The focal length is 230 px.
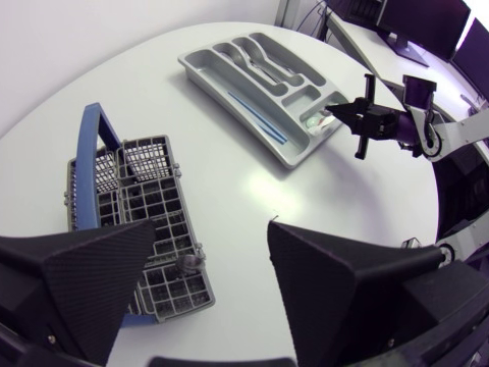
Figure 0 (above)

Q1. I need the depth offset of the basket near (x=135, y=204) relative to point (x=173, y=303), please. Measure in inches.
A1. 1.7 in

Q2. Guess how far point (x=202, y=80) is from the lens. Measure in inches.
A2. 17.3 in

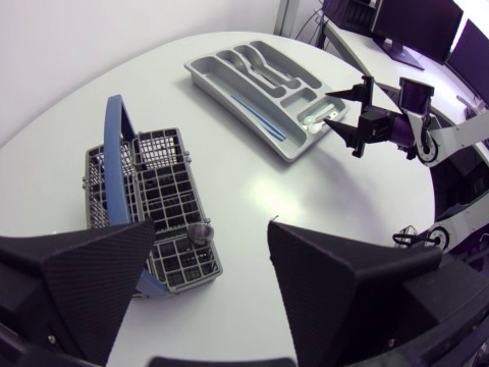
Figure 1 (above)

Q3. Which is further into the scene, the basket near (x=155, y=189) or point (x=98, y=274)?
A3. the basket near (x=155, y=189)

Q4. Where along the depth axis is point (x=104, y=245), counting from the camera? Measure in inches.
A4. 2.4 in

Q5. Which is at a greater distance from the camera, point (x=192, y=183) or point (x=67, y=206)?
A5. point (x=67, y=206)

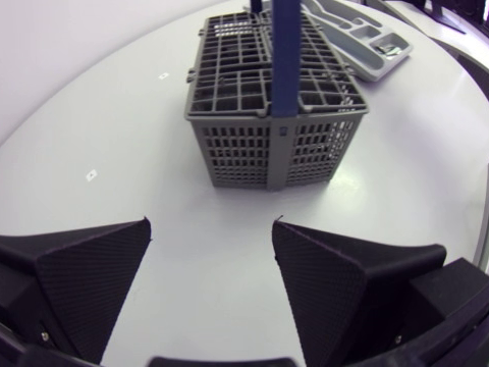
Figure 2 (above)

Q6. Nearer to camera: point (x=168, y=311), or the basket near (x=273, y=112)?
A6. the basket near (x=273, y=112)

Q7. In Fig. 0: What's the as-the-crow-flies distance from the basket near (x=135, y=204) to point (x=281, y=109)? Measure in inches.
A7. 13.2 in

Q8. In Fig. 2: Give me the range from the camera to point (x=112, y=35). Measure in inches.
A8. 17.9 in

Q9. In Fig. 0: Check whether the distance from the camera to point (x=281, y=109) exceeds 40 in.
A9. nope

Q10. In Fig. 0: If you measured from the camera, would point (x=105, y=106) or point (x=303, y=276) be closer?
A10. point (x=303, y=276)

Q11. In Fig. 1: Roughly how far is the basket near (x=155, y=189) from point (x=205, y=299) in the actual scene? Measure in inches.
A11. 7.4 in

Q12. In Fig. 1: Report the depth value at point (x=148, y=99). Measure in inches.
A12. 20.0 in

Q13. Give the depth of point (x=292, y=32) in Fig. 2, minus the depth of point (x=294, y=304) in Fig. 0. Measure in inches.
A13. 1.4 in

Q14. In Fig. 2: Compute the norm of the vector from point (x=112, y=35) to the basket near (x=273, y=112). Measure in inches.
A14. 23.2 in

